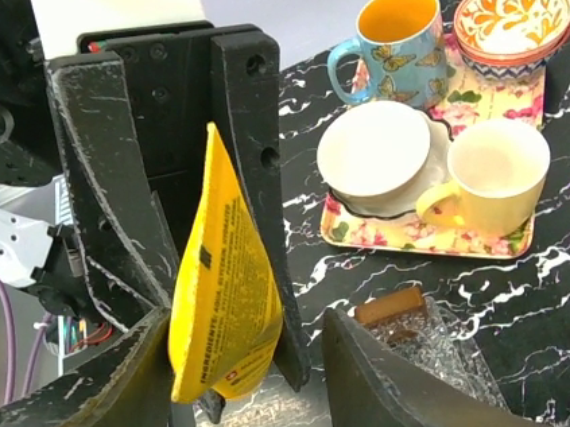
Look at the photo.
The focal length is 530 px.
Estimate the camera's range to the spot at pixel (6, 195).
81.3 cm
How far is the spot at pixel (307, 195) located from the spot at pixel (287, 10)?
26.9 cm
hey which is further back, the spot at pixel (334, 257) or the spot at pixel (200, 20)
The spot at pixel (334, 257)
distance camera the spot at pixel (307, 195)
64.0 cm
